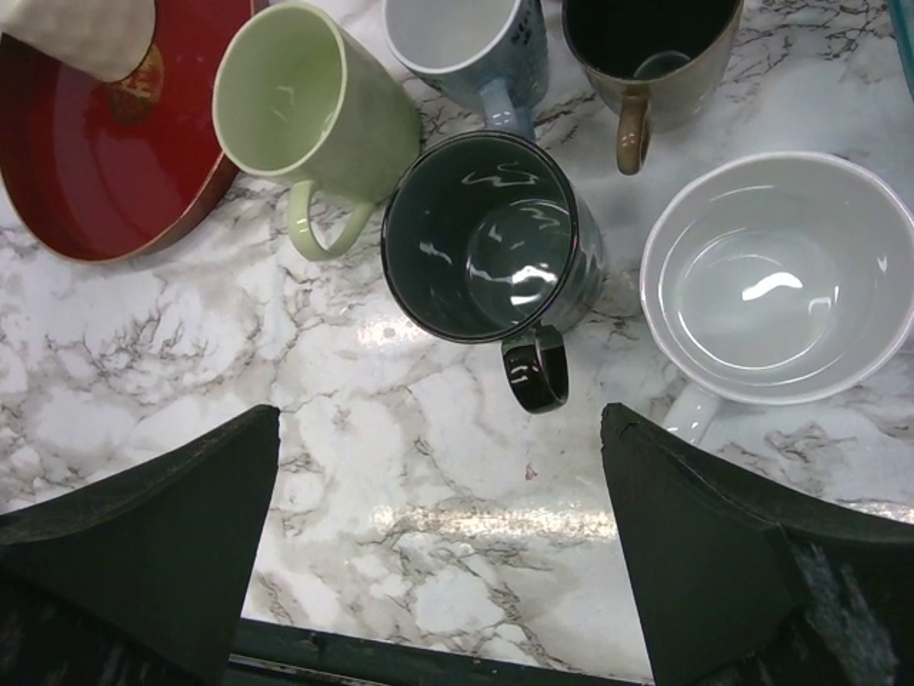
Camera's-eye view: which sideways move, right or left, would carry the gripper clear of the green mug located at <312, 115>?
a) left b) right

b

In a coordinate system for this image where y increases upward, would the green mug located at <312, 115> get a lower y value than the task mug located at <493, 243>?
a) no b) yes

a

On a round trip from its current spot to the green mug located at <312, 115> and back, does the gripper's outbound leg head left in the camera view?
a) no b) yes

b

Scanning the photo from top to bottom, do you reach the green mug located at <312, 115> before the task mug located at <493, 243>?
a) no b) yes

b

